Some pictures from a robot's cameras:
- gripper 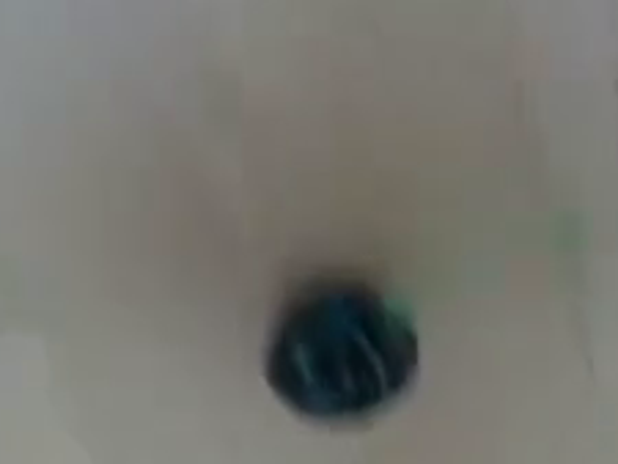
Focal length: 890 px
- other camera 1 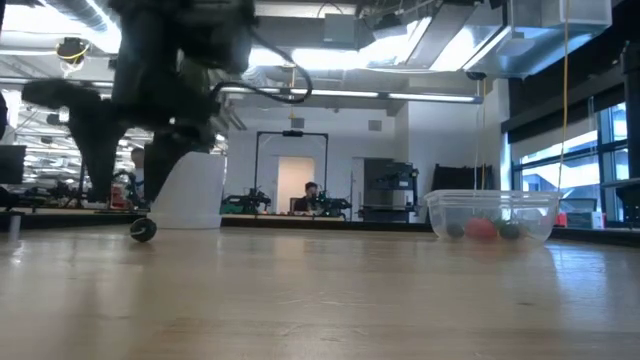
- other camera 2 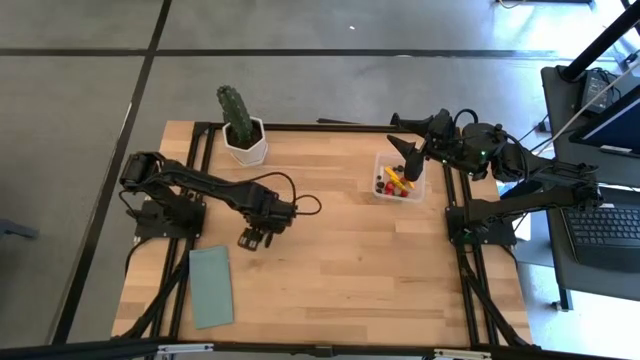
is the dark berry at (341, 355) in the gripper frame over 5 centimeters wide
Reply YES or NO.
NO
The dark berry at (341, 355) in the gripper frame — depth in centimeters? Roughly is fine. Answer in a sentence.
It's about 16 centimeters away.
